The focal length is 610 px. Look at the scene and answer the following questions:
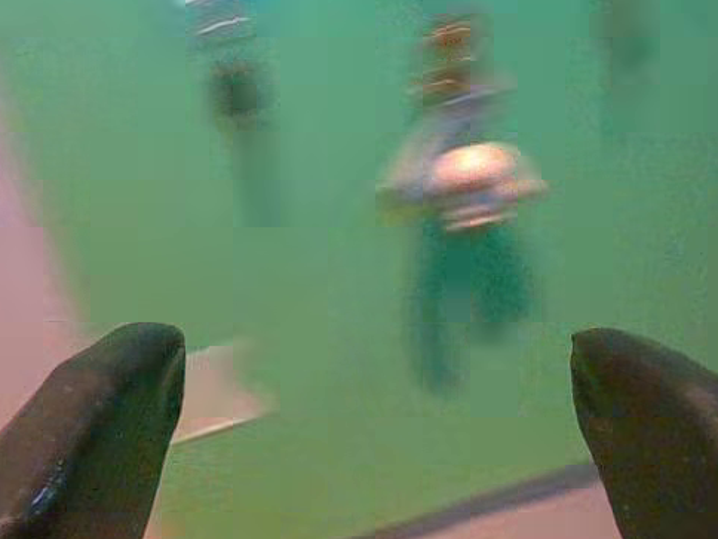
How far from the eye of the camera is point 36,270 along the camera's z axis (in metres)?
0.229

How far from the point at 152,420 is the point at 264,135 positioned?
0.164 m

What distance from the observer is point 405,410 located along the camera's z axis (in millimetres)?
288

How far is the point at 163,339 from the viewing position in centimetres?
8.8

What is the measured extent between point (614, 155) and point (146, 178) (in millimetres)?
200

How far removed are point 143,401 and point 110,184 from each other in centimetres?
17.0

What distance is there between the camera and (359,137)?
23.8cm

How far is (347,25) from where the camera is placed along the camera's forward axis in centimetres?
22.5

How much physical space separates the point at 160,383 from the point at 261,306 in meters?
0.169

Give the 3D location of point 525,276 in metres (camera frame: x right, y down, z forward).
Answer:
(0.076, 0.004, 0.279)

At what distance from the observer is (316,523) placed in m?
0.301

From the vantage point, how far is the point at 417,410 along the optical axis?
0.950 feet

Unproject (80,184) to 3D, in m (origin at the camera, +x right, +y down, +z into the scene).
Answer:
(-0.105, -0.032, 0.225)

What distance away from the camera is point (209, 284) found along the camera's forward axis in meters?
0.248

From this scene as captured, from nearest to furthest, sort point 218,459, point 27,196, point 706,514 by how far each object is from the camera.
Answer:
point 706,514 → point 27,196 → point 218,459

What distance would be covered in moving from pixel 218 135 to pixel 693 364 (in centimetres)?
18.8

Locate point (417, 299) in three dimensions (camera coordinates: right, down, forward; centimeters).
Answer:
(2.6, 1.4, 26.8)

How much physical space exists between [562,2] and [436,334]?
0.147 metres

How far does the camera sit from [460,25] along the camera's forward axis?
237 millimetres

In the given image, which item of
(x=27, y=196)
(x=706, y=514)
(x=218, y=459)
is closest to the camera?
(x=706, y=514)

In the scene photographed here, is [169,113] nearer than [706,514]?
No

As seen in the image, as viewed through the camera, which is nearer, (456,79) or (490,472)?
(456,79)
